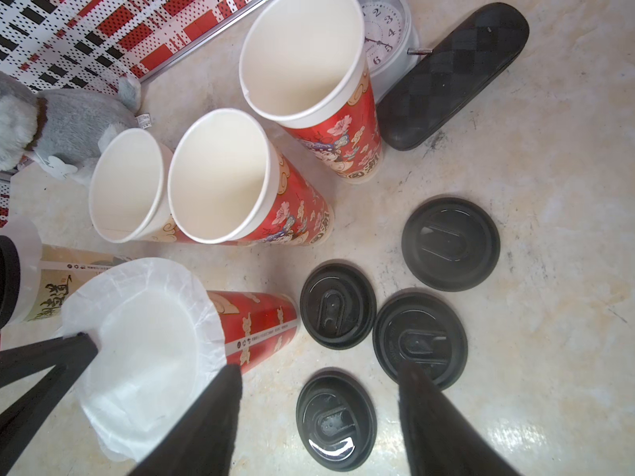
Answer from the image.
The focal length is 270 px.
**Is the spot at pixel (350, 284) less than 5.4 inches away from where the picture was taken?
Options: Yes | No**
No

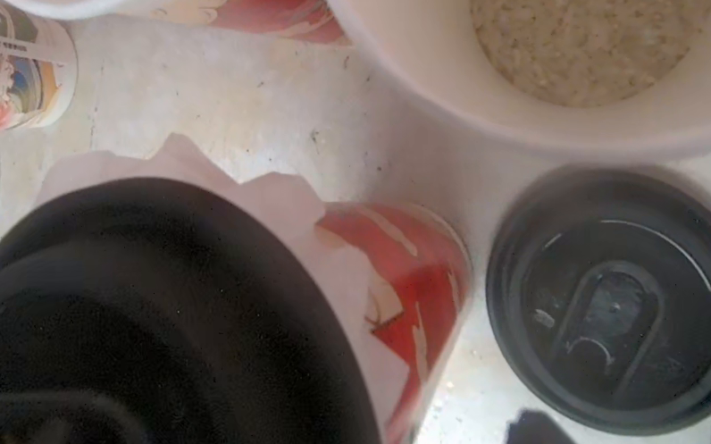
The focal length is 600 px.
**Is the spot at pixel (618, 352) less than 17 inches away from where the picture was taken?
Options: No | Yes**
Yes

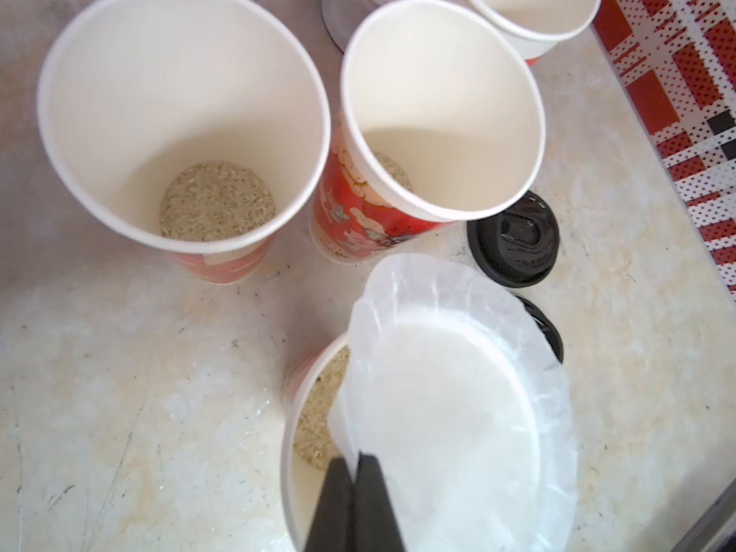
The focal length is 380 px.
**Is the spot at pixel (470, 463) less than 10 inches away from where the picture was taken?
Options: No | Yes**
Yes

